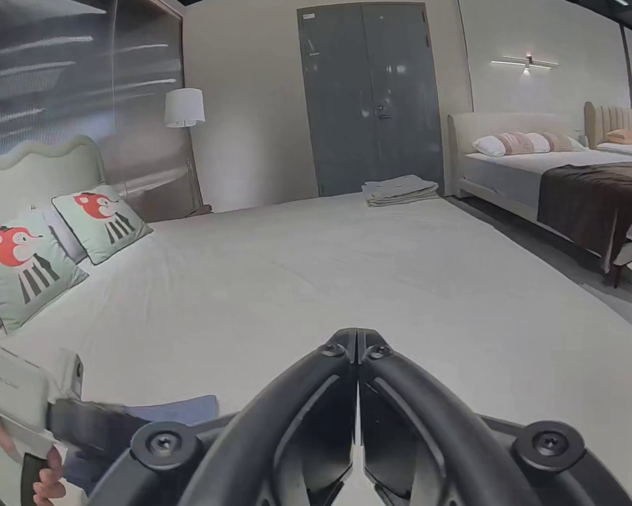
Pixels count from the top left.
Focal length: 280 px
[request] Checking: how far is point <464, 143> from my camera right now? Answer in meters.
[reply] 2.407 meters
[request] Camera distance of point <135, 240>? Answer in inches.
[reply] 47.0 inches
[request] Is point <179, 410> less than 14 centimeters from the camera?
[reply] no
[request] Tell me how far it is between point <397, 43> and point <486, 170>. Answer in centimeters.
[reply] 168.9 centimeters
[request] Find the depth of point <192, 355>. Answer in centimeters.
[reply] 43.0 centimeters
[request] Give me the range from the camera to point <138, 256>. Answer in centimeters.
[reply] 97.9 centimeters
